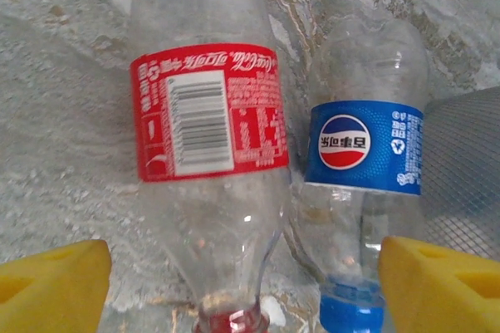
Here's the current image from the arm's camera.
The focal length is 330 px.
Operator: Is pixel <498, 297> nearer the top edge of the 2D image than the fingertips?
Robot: No.
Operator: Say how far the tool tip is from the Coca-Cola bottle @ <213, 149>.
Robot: Right now, the Coca-Cola bottle @ <213, 149> is 3.5 cm from the gripper tips.
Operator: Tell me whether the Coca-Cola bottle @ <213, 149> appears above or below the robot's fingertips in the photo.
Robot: In the photo, the Coca-Cola bottle @ <213, 149> is above the robot's fingertips.
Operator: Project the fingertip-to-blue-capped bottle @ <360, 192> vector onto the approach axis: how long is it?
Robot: The blue-capped bottle @ <360, 192> lies ahead of the gripper tips, along the gripper axis, by 5.9 cm.
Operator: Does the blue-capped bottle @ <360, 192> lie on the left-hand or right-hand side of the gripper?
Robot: In the photo, the blue-capped bottle @ <360, 192> is found to the right of the gripper.
